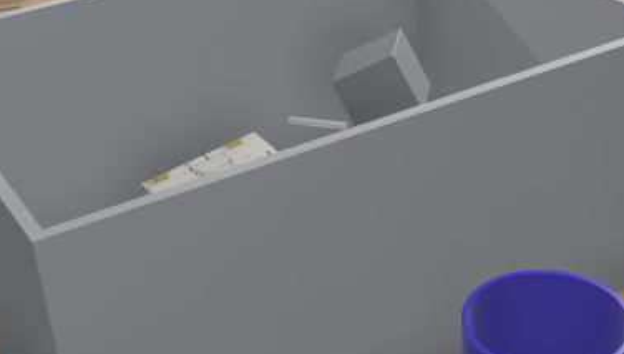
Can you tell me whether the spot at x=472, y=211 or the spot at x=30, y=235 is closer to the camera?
spot at x=30, y=235
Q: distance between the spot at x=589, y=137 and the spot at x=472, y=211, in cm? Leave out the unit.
8.3
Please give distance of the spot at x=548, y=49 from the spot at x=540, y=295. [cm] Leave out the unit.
20.9
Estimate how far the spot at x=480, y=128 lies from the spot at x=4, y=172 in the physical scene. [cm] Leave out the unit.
32.6
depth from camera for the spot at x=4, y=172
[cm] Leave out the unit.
75.2
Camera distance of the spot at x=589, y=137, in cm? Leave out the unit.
64.4
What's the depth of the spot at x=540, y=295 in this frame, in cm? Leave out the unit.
60.2
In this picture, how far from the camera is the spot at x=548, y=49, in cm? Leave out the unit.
75.0
